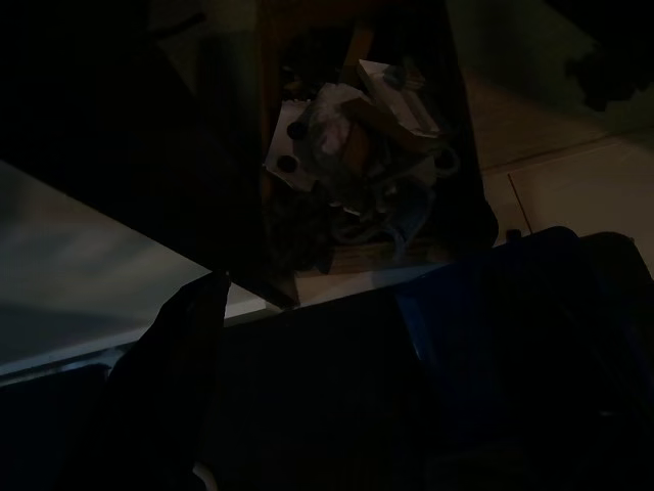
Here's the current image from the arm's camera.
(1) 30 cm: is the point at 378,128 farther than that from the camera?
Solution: Yes
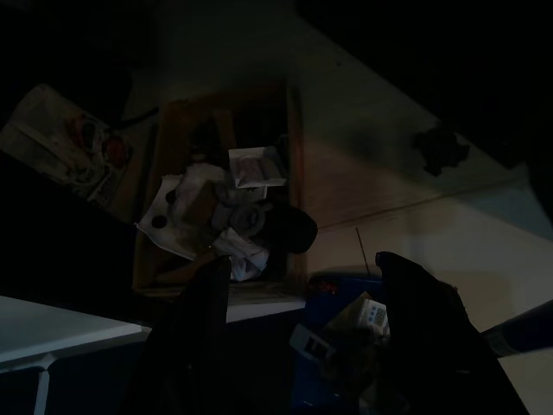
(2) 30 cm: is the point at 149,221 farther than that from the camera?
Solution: Yes
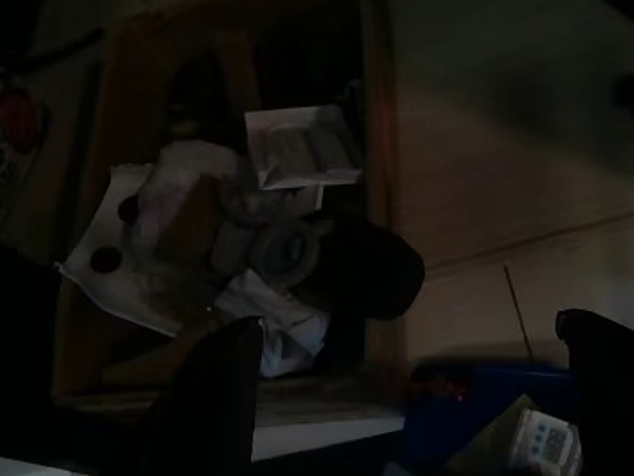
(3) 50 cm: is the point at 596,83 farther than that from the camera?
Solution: Yes
